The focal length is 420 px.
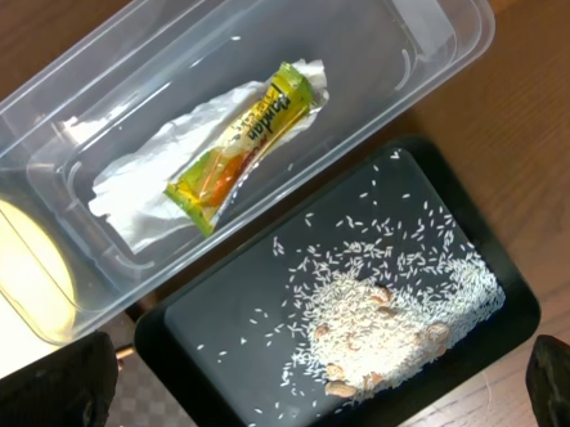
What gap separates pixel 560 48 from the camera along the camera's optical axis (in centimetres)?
31.6

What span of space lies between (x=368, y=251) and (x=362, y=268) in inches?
0.59

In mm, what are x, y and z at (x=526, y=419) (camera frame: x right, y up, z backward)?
(217, -185, -354)

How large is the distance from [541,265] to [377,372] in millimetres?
166

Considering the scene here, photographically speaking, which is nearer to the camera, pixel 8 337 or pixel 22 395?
pixel 22 395

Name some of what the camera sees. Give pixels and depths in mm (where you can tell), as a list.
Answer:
- clear tub (449,41)
- wrapper (241,142): 308 mm

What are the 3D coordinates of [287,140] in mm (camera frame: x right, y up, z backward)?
(3, 55, -320)

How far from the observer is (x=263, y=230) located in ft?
1.136

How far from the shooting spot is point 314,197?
1.117 ft

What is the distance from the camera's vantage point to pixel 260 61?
12.85 inches

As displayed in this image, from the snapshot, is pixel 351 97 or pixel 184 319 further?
pixel 184 319

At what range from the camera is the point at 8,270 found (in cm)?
34.9

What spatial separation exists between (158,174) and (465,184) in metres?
0.242

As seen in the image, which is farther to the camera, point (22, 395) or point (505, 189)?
point (505, 189)

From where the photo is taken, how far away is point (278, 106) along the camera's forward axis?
0.303m

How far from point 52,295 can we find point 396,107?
1.038 ft

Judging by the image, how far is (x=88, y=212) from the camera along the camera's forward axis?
0.344 metres

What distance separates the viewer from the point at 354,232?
1.120 ft
